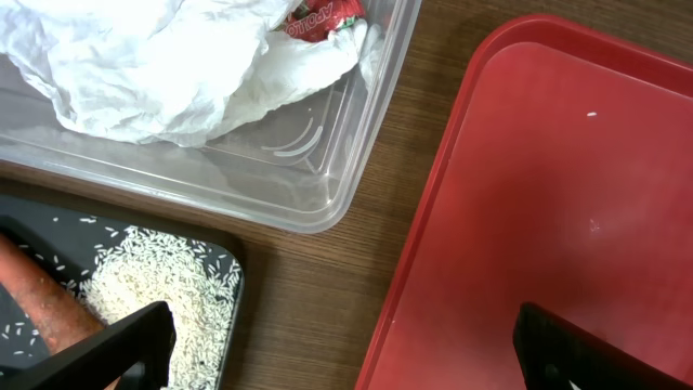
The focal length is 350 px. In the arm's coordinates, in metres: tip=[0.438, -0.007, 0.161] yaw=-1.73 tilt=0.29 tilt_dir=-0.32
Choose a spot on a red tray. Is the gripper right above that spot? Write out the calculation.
Red tray: at (552, 226)
Where the gripper would land: (335, 202)
Error right in the picture: about 0.169 m
Error up in the picture: about -0.018 m
Picture right, in the arm's axes = (cos(yaw), sin(yaw)) = (cos(-1.73), sin(-1.73)) = (-0.159, -0.987)
Picture up, in the arm's axes = (-sin(yaw), cos(yaw)) = (0.987, -0.159)
Move = error right * picture right + error up * picture up = 0.169 * (-0.159, -0.987) + (-0.018) * (0.987, -0.159) = (-0.045, -0.164) m
Target = tip + move = (0.438, -0.007) + (-0.045, -0.164) = (0.393, -0.171) m
Length of the move = sqrt((-0.045)^2 + (-0.164)^2) = 0.170 m
Lined up (within 0.02 m)? 0.170 >= 0.02, so no
